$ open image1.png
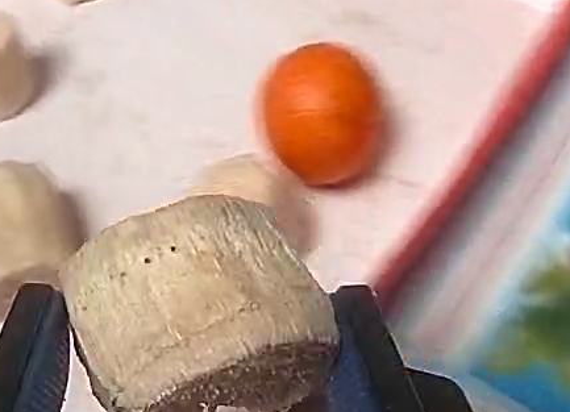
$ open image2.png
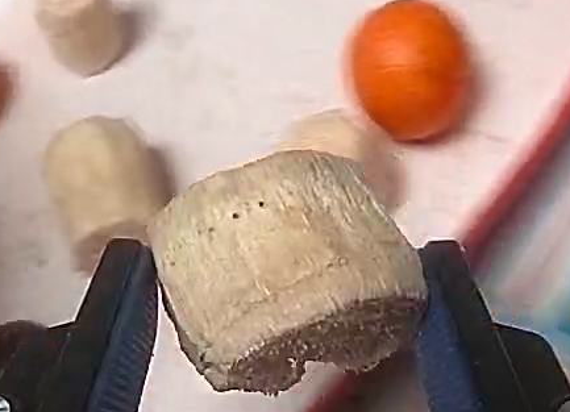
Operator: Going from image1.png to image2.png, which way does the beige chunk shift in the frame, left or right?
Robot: right
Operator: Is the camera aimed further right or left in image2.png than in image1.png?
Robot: left
